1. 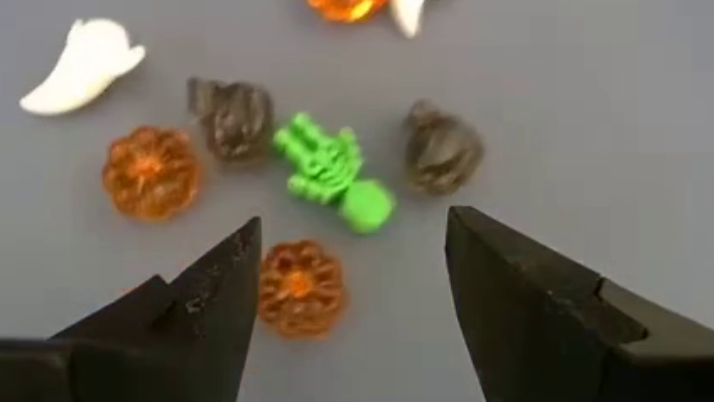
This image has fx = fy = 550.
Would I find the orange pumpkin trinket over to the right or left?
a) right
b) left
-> b
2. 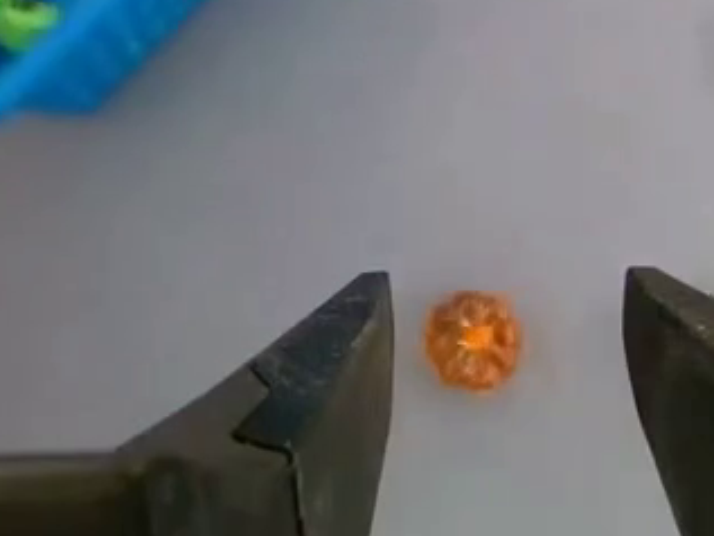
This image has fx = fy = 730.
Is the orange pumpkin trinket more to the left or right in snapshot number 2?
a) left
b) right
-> b
